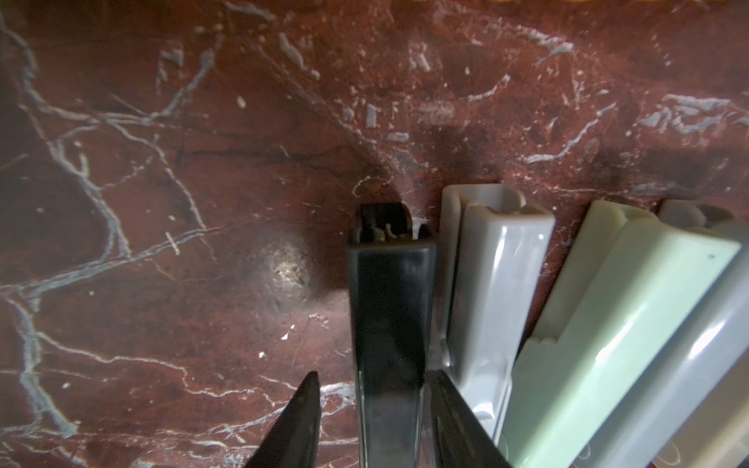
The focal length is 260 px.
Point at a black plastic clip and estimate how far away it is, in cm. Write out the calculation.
Position in the image: (389, 308)
Opposite edges: (352, 334), (428, 336)
Size in the image = sqrt((428 - 352)^2 + (336 - 334)^2) = 76 px
True size ≈ 2.5 cm
Distance = focal length * true size / size in the image = 260 * 2.5 / 76 = 8.6 cm
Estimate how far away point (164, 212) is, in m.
0.10
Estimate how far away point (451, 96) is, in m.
0.09
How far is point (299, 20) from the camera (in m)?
0.08
